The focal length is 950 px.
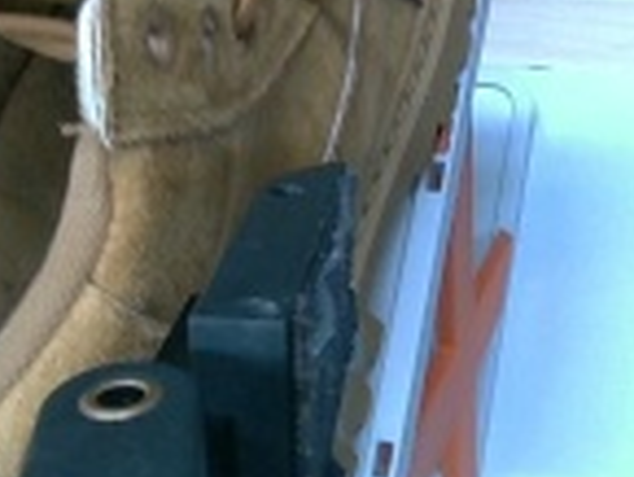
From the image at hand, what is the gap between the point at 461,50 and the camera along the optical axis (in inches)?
10.91

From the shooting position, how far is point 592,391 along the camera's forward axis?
1.357 feet

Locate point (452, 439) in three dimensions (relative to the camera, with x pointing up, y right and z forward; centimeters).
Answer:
(-8.2, 5.7, 39.2)

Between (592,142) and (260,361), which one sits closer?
(260,361)

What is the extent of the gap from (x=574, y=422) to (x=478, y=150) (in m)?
0.134

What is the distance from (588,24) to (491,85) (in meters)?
0.069

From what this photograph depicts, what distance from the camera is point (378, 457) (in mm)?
259

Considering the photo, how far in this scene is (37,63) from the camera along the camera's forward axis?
0.811 feet

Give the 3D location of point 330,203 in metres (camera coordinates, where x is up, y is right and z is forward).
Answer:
(0.003, 0.002, 0.092)

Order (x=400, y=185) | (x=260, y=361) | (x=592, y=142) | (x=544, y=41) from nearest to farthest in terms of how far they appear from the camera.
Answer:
(x=260, y=361), (x=400, y=185), (x=592, y=142), (x=544, y=41)

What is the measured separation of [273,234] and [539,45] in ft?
1.397

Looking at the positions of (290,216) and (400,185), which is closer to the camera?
(290,216)

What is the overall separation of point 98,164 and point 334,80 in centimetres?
9.1

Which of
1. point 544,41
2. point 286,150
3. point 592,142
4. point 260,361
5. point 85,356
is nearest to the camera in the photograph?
point 260,361

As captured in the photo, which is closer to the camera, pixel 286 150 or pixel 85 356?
pixel 85 356

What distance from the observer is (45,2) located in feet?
0.634

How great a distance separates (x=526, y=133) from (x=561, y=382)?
11.9 cm

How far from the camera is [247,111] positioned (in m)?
0.171

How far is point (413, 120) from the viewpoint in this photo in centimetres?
25.6

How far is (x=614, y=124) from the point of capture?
0.447 meters

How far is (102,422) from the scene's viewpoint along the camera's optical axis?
0.225 ft

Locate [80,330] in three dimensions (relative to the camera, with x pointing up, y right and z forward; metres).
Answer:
(-0.013, -0.033, 0.142)

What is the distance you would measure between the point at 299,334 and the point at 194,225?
7.9cm
